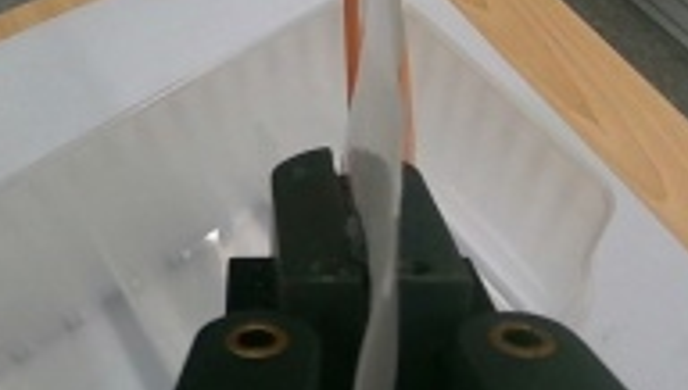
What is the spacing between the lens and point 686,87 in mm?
1237

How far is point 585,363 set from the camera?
0.070 meters

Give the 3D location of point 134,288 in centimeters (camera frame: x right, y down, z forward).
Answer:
(-9.1, 4.0, 33.0)

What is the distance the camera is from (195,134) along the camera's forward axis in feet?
0.976

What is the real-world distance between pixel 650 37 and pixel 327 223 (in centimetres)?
131.4

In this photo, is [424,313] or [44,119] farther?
[44,119]

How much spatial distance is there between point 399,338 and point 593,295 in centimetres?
27.3

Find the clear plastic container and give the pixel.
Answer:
(213, 273)

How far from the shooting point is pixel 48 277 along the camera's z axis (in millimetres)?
298

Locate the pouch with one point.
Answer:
(374, 8)

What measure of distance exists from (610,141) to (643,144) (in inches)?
0.60

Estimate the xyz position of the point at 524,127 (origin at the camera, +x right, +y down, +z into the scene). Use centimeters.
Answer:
(6.2, -2.4, 27.6)

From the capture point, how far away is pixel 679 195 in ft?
1.256

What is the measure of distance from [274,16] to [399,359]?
0.367 meters

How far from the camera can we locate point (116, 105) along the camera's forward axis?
0.395 metres

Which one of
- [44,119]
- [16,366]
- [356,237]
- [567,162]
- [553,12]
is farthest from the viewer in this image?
[553,12]

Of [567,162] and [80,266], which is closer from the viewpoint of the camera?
[567,162]

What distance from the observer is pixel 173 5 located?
431 mm

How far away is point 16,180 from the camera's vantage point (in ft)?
0.853
